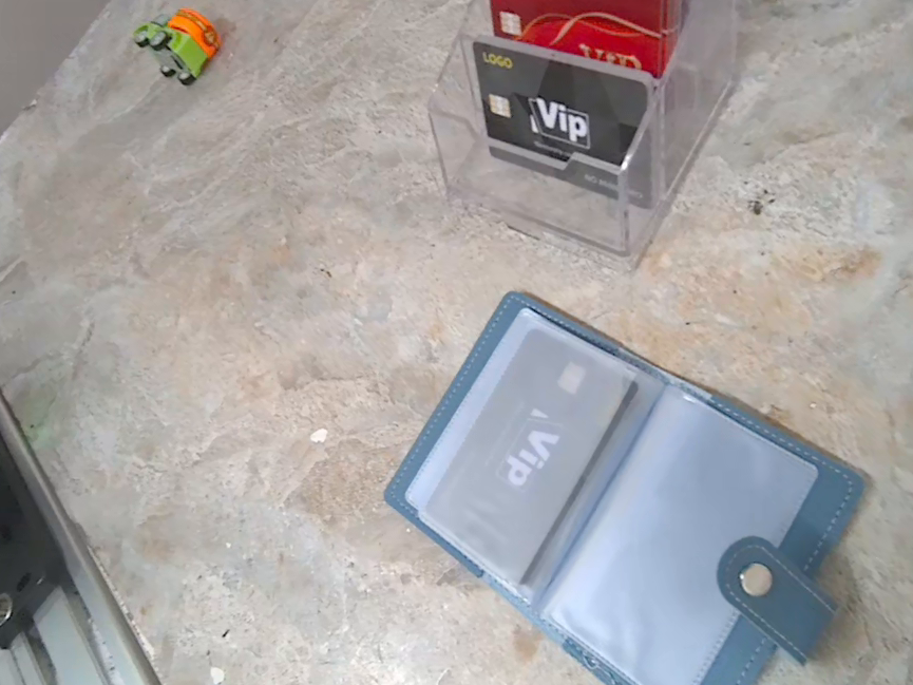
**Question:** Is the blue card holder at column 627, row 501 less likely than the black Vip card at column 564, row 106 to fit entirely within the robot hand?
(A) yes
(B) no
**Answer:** (A)

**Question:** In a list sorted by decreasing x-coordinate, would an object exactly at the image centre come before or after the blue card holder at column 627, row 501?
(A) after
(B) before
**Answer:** (A)

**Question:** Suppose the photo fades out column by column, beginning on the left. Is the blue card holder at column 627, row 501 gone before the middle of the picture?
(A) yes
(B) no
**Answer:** (B)

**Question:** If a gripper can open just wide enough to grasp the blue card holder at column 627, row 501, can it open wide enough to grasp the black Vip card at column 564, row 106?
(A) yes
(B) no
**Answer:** (A)

